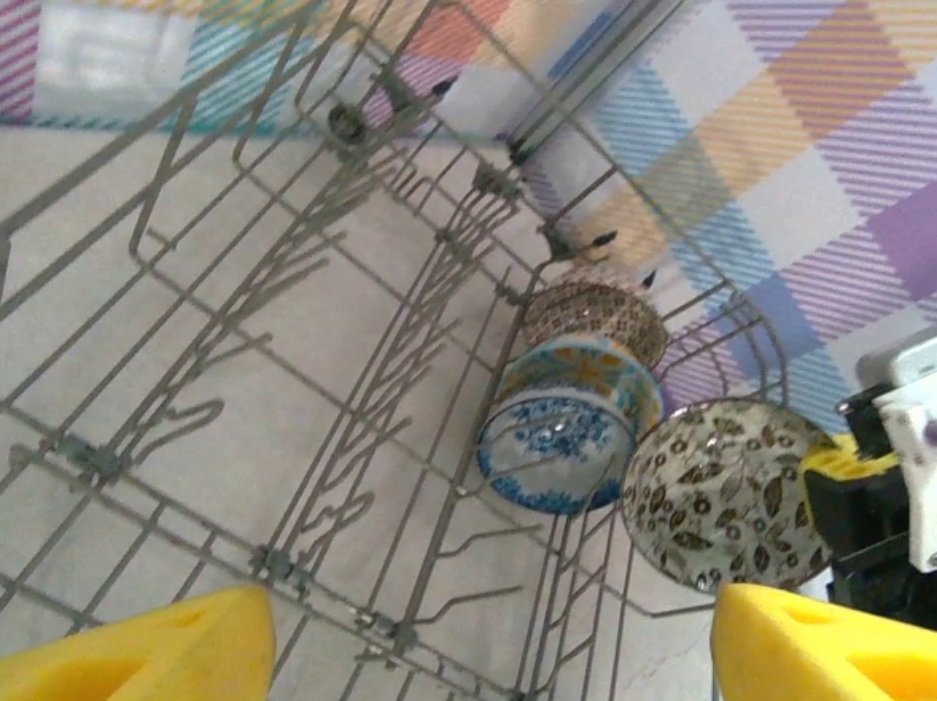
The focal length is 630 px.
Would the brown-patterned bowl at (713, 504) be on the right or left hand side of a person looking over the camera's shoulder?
right
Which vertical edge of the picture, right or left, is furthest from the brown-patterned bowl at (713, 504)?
left
